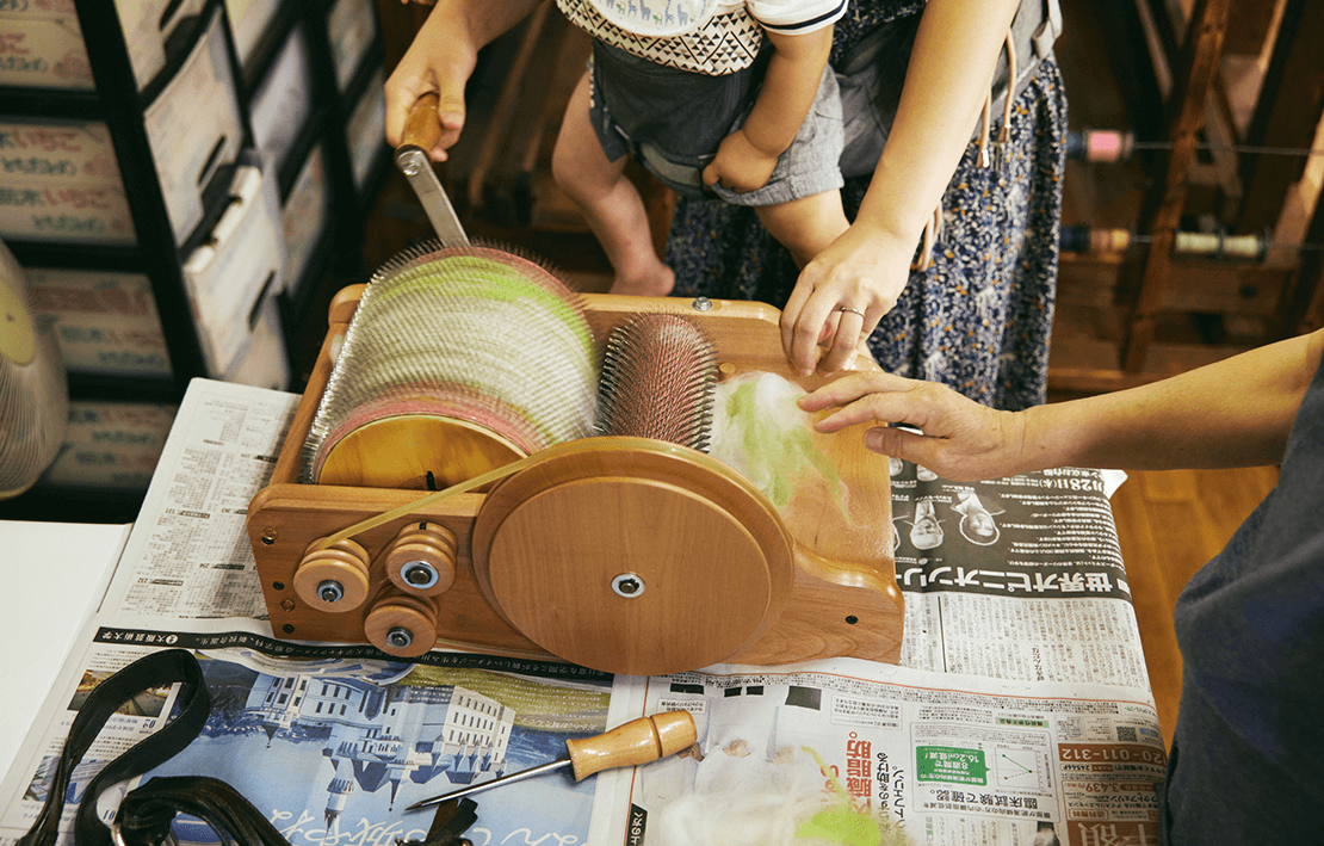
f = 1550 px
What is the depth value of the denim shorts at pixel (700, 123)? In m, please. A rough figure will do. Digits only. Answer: 1.2
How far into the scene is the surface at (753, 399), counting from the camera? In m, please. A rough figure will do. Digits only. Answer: 1.2
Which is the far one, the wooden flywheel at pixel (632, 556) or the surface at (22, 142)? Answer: surface at (22, 142)
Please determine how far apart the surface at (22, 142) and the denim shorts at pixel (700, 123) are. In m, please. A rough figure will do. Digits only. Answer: 0.7
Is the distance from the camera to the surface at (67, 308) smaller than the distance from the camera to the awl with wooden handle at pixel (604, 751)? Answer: No.
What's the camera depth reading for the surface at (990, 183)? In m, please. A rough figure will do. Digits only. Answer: 1.3
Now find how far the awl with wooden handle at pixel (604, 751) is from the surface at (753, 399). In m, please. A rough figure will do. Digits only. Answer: 0.3
